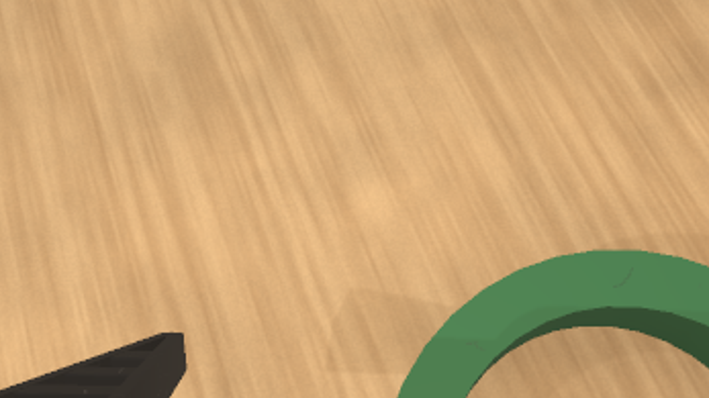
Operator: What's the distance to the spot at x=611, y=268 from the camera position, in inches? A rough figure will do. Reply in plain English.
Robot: The spot at x=611, y=268 has a depth from the camera of 5 in.
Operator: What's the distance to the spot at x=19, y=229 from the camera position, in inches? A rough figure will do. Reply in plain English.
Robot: The spot at x=19, y=229 has a depth from the camera of 7 in.
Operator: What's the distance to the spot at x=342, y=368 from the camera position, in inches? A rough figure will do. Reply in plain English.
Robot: The spot at x=342, y=368 has a depth from the camera of 6 in.
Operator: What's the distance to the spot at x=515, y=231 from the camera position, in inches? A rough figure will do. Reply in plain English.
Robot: The spot at x=515, y=231 has a depth from the camera of 6 in.
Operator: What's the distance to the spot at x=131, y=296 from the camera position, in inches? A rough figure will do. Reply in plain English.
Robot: The spot at x=131, y=296 has a depth from the camera of 7 in.
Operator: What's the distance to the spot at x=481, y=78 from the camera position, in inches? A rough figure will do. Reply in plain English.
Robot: The spot at x=481, y=78 has a depth from the camera of 7 in.
